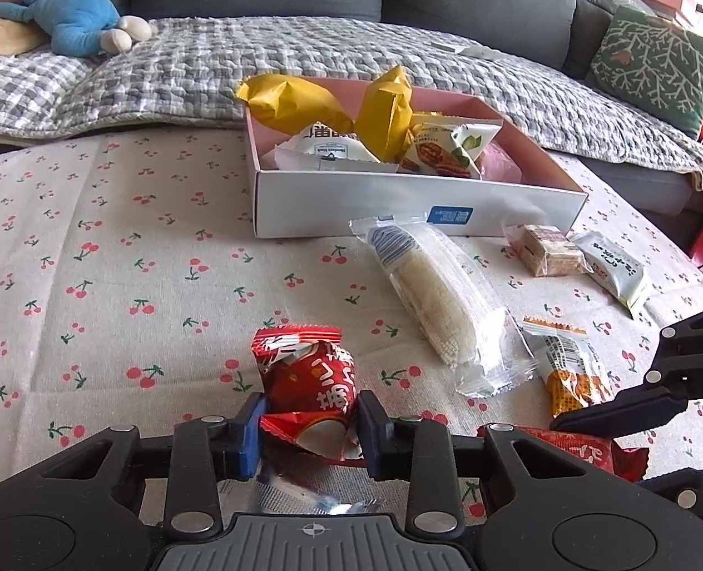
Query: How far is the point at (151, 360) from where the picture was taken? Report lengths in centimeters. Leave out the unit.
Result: 17.4
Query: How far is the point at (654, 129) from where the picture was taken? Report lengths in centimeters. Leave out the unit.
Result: 60.1
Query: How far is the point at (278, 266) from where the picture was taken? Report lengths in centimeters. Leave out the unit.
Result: 23.8
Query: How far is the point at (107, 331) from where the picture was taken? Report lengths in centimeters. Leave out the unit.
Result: 18.1
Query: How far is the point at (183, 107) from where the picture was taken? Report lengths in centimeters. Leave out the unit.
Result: 35.2
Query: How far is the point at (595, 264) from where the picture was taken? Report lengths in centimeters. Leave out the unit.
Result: 27.3
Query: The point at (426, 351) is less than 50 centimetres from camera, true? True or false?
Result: true
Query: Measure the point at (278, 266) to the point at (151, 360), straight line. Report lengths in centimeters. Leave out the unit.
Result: 9.3
